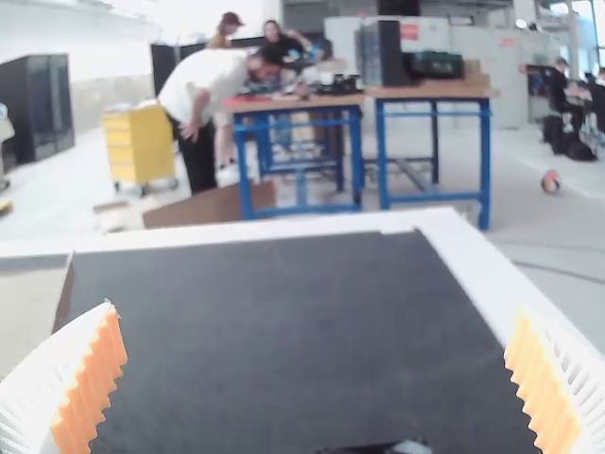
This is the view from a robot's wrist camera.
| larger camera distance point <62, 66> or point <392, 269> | point <62, 66> |
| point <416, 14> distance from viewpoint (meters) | 7.60 |
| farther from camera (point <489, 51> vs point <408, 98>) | point <489, 51> |
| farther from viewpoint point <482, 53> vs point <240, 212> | point <482, 53> |
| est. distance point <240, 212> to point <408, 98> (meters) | 1.30 |
